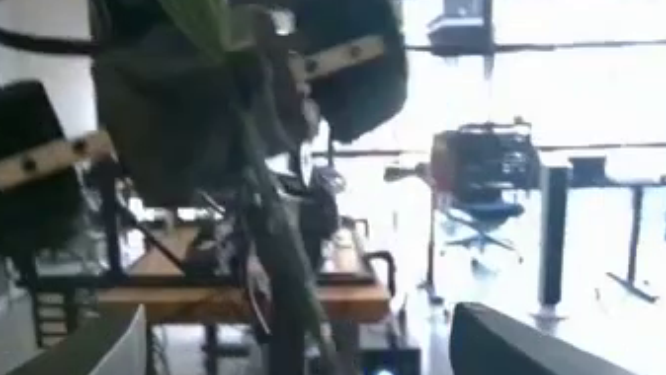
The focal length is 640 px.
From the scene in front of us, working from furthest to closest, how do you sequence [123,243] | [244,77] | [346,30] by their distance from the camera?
[123,243]
[346,30]
[244,77]

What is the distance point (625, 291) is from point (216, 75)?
4.56 m

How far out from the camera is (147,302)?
1.61 m

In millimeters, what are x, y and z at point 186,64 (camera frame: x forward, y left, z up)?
(226, 52, 44)

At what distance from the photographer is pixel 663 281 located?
434.2cm

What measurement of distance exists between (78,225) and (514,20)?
4.51 meters

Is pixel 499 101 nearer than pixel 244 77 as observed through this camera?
No

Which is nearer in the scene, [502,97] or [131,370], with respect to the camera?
[131,370]

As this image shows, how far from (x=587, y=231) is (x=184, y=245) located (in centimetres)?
324.9

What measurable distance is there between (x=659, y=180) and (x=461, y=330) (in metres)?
4.81

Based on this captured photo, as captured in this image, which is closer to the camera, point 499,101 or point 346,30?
point 346,30

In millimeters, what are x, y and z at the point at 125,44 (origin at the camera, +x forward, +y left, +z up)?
(254, 84, 58)

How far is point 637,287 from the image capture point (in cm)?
429.5

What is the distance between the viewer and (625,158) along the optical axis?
4.42 meters

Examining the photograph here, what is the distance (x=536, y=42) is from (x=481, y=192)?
1071mm

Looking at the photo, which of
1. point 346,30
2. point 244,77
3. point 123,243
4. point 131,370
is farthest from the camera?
point 123,243

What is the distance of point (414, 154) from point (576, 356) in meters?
4.31

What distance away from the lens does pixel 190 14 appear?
0.24m

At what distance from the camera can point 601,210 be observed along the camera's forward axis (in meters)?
4.40

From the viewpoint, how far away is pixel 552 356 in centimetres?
8.5

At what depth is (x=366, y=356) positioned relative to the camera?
224.0 cm

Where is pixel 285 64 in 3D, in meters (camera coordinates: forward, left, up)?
(0.261, 0.020, 0.049)

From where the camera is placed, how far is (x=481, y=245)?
445.0 cm
